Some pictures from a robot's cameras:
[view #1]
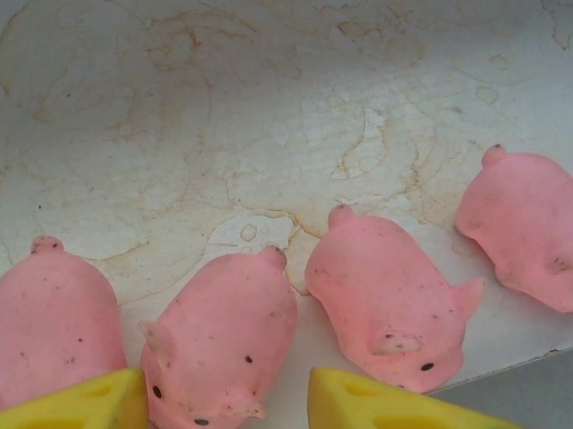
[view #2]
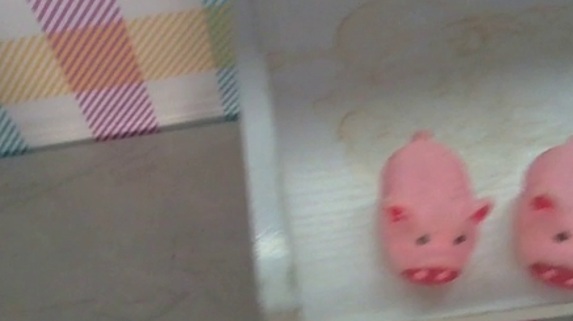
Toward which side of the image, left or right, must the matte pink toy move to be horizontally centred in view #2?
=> left
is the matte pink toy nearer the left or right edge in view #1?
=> left
